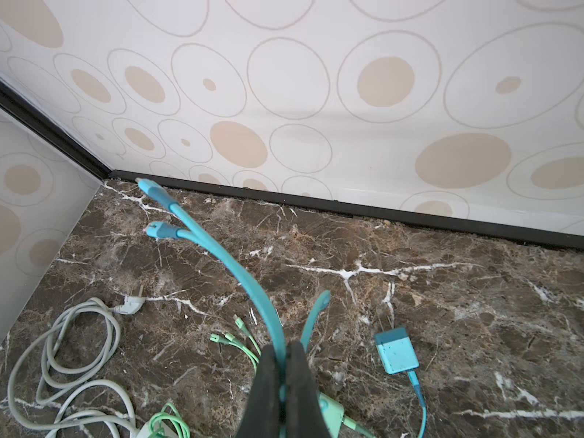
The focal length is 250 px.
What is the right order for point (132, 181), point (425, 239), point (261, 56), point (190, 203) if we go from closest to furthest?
1. point (261, 56)
2. point (425, 239)
3. point (190, 203)
4. point (132, 181)

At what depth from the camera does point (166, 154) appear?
1.652 feet

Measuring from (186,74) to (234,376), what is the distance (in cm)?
40.6

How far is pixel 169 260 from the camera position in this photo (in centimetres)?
46.3

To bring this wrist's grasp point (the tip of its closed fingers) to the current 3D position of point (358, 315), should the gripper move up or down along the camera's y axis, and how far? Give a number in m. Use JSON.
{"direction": "down", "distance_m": 0.084}

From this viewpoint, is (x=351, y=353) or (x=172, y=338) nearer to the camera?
(x=351, y=353)

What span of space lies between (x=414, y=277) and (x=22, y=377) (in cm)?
68.0

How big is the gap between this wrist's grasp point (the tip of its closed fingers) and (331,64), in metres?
0.272

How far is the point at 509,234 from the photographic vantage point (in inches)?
15.32

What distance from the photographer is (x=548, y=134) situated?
0.891 ft

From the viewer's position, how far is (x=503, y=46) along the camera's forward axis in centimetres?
21.6

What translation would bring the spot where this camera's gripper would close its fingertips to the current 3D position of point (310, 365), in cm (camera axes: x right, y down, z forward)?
(3.1, 14.4, 25.6)

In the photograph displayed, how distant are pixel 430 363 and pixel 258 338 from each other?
0.237m

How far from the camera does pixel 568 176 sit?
0.309m

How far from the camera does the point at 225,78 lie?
1.033ft

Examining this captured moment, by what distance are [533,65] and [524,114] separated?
5.4cm

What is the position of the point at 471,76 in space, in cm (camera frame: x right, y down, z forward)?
(17.4, -12.9, 24.3)

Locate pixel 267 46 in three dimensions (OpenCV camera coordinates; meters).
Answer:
(-0.027, -0.177, 0.266)

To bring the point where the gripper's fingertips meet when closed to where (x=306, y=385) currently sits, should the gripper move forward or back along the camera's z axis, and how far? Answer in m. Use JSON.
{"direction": "back", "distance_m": 0.024}

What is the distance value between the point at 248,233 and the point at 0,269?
52.1cm

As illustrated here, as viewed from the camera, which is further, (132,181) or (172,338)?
(132,181)

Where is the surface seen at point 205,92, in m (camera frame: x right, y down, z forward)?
(-0.123, -0.168, 0.341)

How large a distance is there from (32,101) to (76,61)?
21.8 cm

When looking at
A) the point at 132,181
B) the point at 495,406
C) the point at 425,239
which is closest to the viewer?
the point at 495,406

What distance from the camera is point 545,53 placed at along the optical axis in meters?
0.213

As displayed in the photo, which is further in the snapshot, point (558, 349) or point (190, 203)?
point (190, 203)

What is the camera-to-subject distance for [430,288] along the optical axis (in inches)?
14.47
